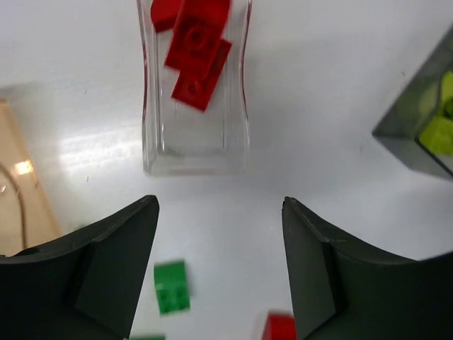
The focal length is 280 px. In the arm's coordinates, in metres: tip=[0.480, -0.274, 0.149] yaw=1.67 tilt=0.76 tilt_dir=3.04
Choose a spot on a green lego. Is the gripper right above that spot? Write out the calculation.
Green lego: pixel (170, 279)
Spot straight below the gripper: (197, 171)
Offset right in the image ≈ -0.028 m
Offset up in the image ≈ -0.108 m
Image right, in the arm's axes = (cos(yaw), sin(yaw)) = (cos(1.67), sin(1.67)) = (-0.099, 0.995)
Image up, in the arm's axes = (-sin(yaw), cos(yaw)) = (-0.995, -0.099)
Move = offset right × image right + offset up × image up = -0.028 × (-0.099, 0.995) + (-0.108) × (-0.995, -0.099) = (0.110, -0.017) m
Target = tip + move = (0.480, -0.274) + (0.110, -0.017) = (0.590, -0.291) m
Distance to move = √(0.110² + (-0.017)²) = 0.111 m
Lined up (within 0.02 m)? 0.111 ≥ 0.02, so no
